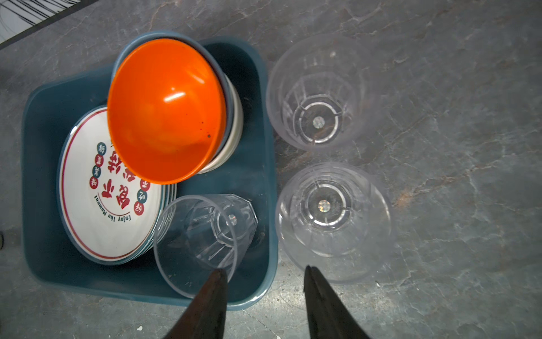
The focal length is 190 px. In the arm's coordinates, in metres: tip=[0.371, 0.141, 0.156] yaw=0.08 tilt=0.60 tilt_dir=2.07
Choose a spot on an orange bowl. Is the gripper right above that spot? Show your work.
Orange bowl: pixel (166, 101)
Where the gripper would land: (294, 220)
Offset right in the image ≈ -0.112 m
Offset up in the image ≈ 0.118 m
Image right, in the arm's axes = (cos(yaw), sin(yaw)) = (cos(0.08), sin(0.08)) = (0.997, 0.080)
Image up, in the arm's axes = (-sin(yaw), cos(yaw)) = (-0.080, 0.997)
Move = offset right × image right + offset up × image up = -0.112 × (0.997, 0.080) + 0.118 × (-0.080, 0.997) = (-0.121, 0.109) m
Goal = tip + move = (0.371, 0.141) + (-0.121, 0.109) = (0.250, 0.250) m
Length of the move = √((-0.121)² + 0.109²) = 0.163 m
Lined up (within 0.02 m)? 0.163 ≥ 0.02, so no
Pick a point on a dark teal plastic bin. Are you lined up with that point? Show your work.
Dark teal plastic bin: pixel (57, 104)
Where the gripper would land: (294, 220)
Offset right in the image ≈ -0.327 m
Offset up in the image ≈ 0.151 m
Image right, in the arm's axes = (cos(yaw), sin(yaw)) = (cos(0.08), sin(0.08)) = (0.997, 0.080)
Image up, in the arm's axes = (-sin(yaw), cos(yaw)) = (-0.080, 0.997)
Move = offset right × image right + offset up × image up = -0.327 × (0.997, 0.080) + 0.151 × (-0.080, 0.997) = (-0.338, 0.124) m
Goal = tip + move = (0.371, 0.141) + (-0.338, 0.124) = (0.033, 0.265) m
Length of the move = √((-0.338)² + 0.124²) = 0.360 m
Lined up (within 0.02 m)? 0.360 ≥ 0.02, so no
